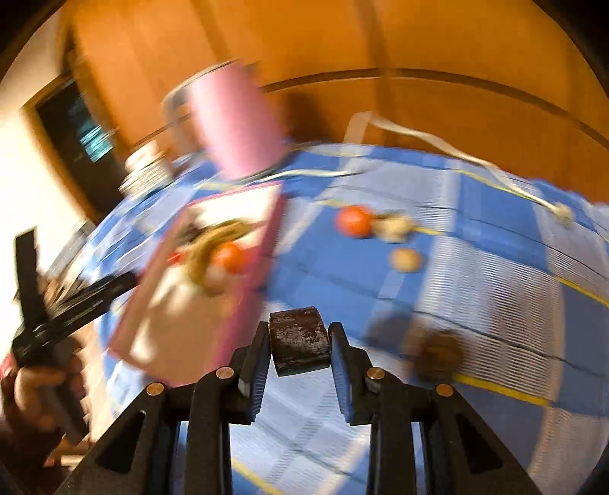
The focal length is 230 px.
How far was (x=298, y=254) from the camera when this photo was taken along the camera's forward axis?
26.8 centimetres

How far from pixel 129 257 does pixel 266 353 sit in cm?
44.4

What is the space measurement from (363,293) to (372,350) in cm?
5.9

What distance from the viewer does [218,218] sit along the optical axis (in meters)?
0.37

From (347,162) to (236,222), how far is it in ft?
0.74

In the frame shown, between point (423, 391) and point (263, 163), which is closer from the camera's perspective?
point (423, 391)

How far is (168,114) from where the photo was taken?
32.4 cm

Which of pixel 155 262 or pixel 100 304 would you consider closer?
pixel 100 304

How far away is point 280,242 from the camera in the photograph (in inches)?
11.24

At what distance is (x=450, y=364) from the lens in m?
0.14

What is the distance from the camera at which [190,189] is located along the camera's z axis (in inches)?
20.14

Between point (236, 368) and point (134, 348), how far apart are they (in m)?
0.26

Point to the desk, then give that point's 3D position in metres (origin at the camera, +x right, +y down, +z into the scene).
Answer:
[494,273], at (0.209, 0.008, 0.186)

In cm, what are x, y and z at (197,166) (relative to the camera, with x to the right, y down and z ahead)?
(-31.4, -30.6, 62.7)

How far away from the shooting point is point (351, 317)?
0.21 metres

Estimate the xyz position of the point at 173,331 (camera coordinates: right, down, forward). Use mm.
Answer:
(-148, 77, 240)

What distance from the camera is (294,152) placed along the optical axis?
1.487ft

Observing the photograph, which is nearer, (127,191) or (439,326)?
(439,326)
